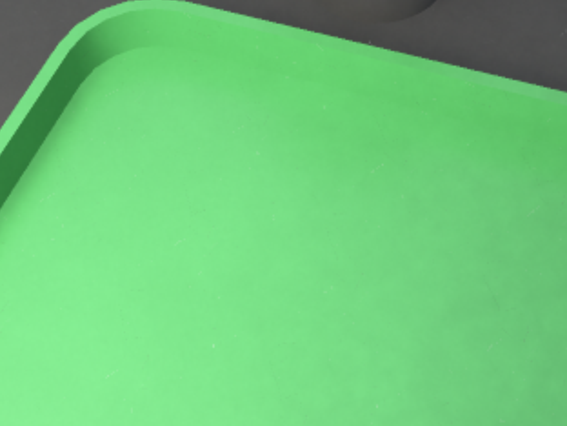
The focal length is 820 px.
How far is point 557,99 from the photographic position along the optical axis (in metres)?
0.314

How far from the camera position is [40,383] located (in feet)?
0.876

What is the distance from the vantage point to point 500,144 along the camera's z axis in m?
0.328

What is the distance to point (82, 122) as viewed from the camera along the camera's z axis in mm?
332

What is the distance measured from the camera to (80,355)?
0.273m

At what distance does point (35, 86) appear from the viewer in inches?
12.44

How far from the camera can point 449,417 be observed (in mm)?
265

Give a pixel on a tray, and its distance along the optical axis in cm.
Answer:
[331, 379], 27.1 cm
